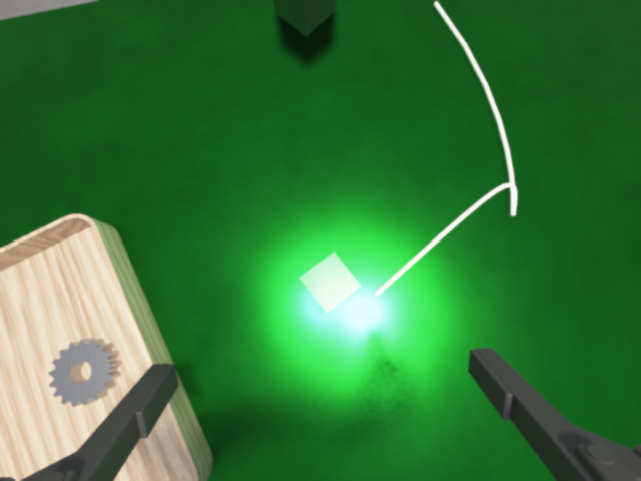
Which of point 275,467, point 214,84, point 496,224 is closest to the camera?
point 275,467

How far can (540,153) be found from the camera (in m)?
0.28

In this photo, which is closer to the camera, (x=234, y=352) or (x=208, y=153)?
(x=234, y=352)

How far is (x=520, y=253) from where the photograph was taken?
0.26 m

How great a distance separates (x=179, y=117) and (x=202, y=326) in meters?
0.19

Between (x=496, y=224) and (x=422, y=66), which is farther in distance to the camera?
(x=422, y=66)

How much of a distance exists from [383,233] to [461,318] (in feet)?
0.29

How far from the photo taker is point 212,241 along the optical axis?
10.26 inches

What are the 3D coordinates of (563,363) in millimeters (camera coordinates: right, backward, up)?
(186, -239, -94)

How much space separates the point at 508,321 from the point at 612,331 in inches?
3.17

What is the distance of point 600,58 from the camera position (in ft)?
0.97

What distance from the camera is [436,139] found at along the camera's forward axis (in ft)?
0.92

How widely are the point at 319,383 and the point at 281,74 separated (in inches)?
10.74

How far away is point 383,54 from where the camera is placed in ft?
0.98

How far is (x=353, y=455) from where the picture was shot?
22.7 cm

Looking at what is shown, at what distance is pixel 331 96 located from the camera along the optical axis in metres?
0.29

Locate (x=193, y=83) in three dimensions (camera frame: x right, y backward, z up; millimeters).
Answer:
(-119, -293, 147)
